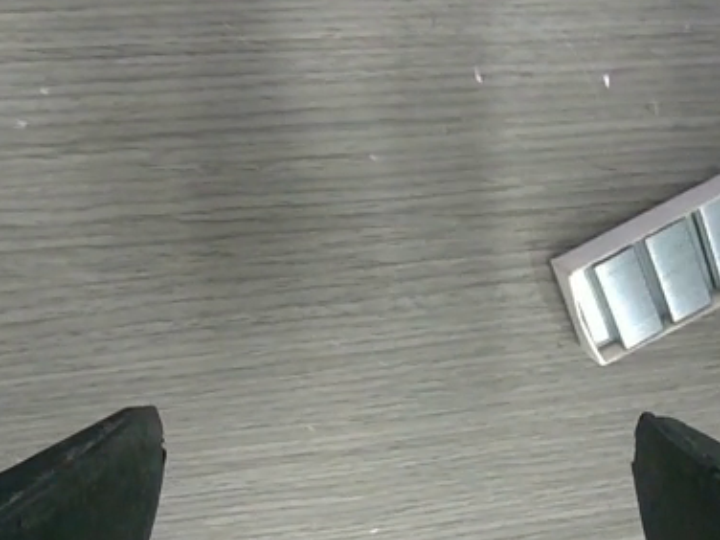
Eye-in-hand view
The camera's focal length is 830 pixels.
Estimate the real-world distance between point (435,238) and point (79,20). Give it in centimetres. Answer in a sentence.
I'd say 9.8 centimeters.

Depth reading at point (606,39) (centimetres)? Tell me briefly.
Maybe 21.1 centimeters.

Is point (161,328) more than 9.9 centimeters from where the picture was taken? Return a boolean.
True

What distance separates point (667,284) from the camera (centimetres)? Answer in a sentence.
Point (667,284) sits about 21.7 centimeters away.

